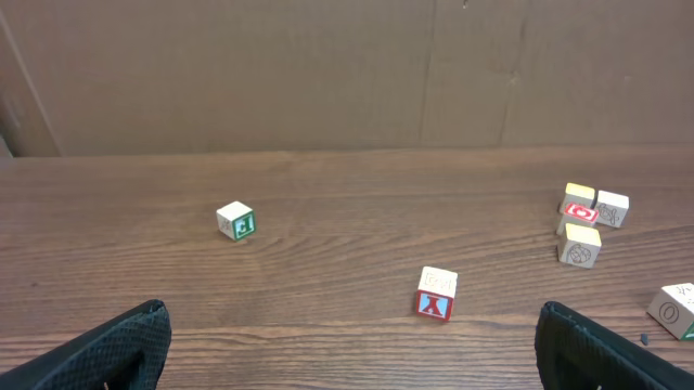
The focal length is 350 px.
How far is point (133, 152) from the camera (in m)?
0.638
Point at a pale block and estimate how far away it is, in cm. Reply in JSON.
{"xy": [579, 194], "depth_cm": 42.3}
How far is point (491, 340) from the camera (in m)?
0.283
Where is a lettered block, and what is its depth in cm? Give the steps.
Position in the image: (579, 244)
Edges: (574, 265), (584, 226)
Span in pixels = √((584 - 574)² + (265 - 226)²) = 40 px
True span ≈ 4.2 cm
Distance from the camera = focal length × true span / span in pixels = 350 × 4.2 / 40 = 36.8 cm
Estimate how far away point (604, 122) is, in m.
0.624
